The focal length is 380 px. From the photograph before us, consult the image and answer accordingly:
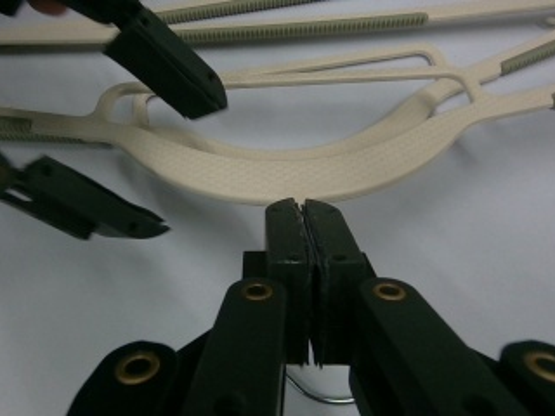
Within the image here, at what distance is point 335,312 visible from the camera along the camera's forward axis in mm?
73

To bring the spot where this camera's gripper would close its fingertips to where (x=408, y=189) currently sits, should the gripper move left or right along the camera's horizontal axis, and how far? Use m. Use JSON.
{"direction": "right", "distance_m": 0.049}

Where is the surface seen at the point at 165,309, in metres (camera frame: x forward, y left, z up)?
(0.137, 0.041, -0.037)

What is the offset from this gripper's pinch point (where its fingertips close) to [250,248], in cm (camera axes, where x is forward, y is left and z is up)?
(3.4, 1.6, -0.9)

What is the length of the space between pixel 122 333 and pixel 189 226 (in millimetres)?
47

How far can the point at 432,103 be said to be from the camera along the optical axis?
175 mm

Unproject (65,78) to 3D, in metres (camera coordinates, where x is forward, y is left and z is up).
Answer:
(0.188, 0.108, 0.066)

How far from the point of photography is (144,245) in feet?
0.49

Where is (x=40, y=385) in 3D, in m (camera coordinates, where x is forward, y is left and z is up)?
(0.126, 0.081, -0.061)

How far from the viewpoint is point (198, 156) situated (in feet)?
0.37

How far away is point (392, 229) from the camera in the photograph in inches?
5.91

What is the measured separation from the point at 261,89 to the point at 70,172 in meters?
0.11

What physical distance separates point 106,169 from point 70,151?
0.02 metres

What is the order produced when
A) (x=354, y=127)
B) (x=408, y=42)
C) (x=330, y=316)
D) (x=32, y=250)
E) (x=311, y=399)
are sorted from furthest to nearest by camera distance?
1. (x=408, y=42)
2. (x=354, y=127)
3. (x=32, y=250)
4. (x=311, y=399)
5. (x=330, y=316)

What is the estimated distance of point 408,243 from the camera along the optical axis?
14.7 centimetres

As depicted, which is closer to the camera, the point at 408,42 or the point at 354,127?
the point at 354,127

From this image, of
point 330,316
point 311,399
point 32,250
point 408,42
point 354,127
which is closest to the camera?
point 330,316

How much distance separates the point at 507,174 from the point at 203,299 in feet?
0.44

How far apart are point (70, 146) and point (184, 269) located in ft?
0.27

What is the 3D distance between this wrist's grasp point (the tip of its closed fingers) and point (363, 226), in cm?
4.7

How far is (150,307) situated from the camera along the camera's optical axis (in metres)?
0.14

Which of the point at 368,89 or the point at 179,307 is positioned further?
the point at 368,89

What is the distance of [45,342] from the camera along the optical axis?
132 millimetres

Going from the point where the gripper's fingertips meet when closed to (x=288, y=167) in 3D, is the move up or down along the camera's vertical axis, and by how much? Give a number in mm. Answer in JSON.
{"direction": "up", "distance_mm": 18}

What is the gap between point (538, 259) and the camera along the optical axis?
0.473ft
